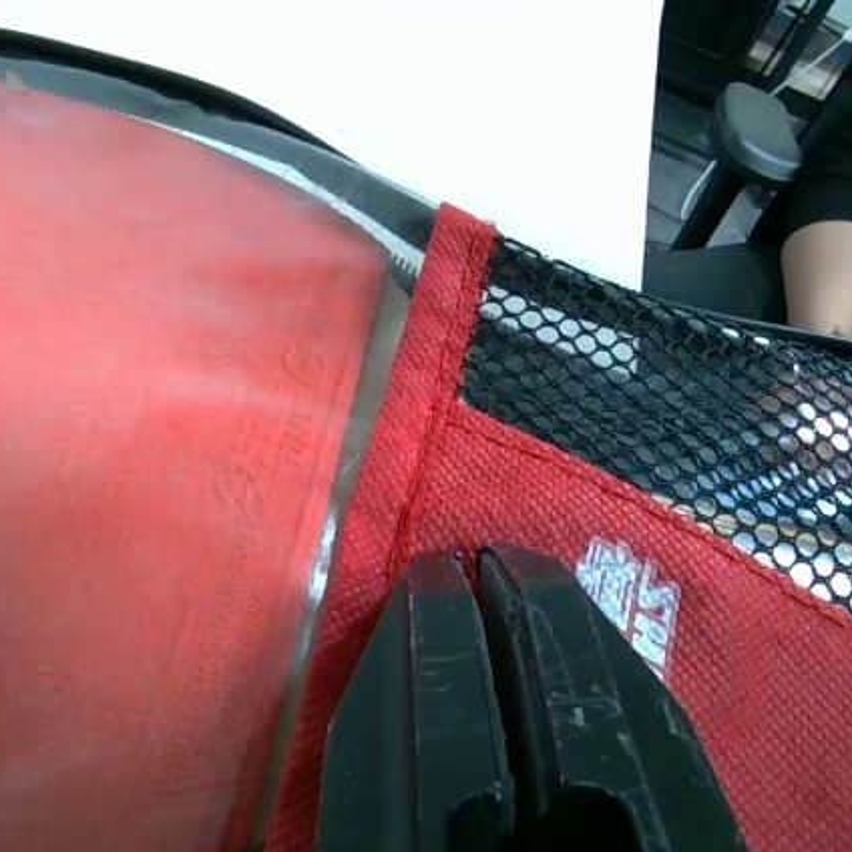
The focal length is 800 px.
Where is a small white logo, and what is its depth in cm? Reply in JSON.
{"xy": [625, 587], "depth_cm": 10.9}
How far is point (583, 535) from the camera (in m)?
0.111
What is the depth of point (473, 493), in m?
0.109
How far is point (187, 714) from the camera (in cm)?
8.9
